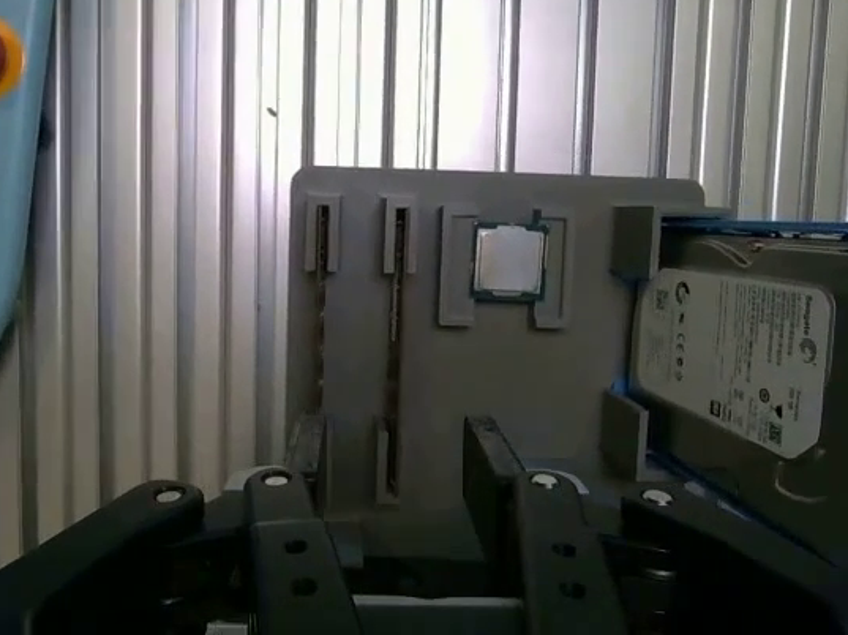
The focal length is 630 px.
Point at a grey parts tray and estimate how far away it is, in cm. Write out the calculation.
Pixel: (382, 240)
Endpoints: (289, 339), (627, 349)
Size in the image = √((627 − 289)² + (349 − 339)²) = 338 px
True size ≈ 17.0 cm
Distance from the camera = focal length × true size ÷ size in the image = 630 × 17.0 ÷ 338 = 31.7 cm
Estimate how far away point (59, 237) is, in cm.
30.9
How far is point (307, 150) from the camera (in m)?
0.310
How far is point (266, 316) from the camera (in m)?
0.315
